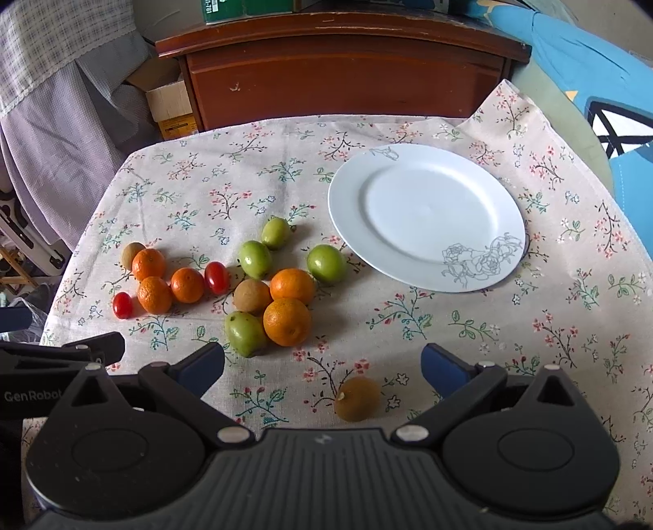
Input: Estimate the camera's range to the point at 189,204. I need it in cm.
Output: 31.6cm
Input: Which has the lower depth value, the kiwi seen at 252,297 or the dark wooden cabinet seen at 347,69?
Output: the kiwi
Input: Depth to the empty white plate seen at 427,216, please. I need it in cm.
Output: 28.4cm
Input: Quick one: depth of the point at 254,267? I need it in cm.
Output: 23.9cm
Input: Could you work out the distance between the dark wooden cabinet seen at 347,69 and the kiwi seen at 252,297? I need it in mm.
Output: 310mm
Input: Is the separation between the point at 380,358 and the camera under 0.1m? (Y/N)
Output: N
